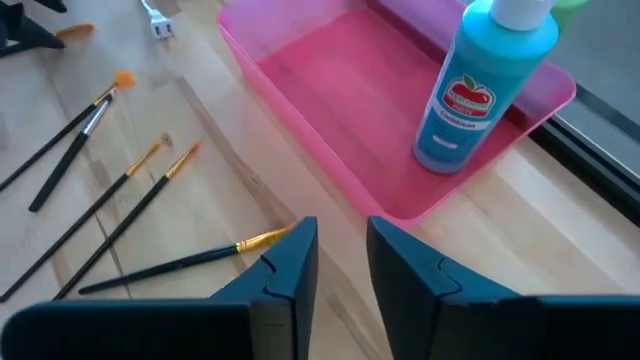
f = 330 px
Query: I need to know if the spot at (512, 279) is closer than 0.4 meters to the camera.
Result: yes
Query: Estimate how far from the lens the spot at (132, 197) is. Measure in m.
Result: 0.289 meters
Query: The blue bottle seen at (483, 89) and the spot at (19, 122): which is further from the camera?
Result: the spot at (19, 122)
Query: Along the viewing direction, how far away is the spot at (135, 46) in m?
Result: 0.372 meters
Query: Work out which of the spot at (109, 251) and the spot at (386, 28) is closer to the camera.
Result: the spot at (109, 251)
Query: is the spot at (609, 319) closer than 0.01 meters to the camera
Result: no
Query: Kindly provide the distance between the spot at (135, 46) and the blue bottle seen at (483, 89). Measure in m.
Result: 0.371 meters
